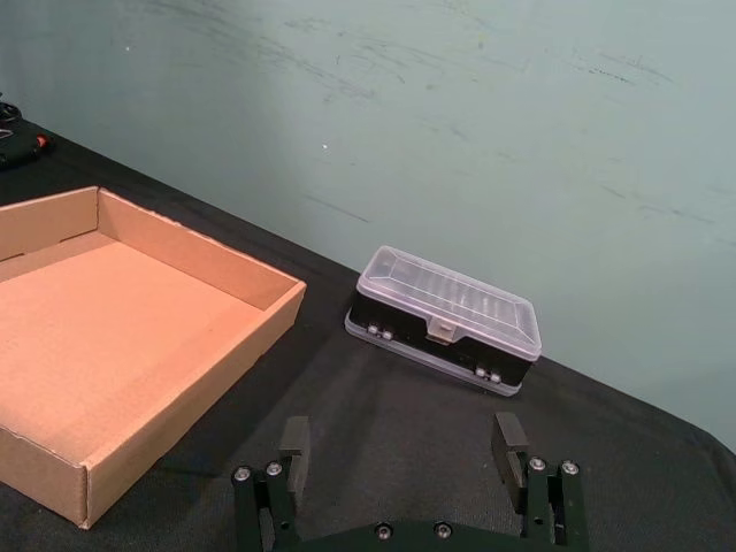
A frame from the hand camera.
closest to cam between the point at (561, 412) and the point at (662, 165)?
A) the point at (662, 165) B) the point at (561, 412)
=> B)
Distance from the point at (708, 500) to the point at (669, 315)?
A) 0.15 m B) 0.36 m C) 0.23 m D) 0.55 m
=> B)
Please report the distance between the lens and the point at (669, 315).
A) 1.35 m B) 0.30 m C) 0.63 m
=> C)
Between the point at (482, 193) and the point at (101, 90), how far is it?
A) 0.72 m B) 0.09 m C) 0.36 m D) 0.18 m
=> A)
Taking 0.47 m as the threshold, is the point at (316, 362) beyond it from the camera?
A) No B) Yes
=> A)
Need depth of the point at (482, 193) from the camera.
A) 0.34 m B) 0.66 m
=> B)
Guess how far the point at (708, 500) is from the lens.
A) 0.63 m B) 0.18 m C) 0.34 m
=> C)
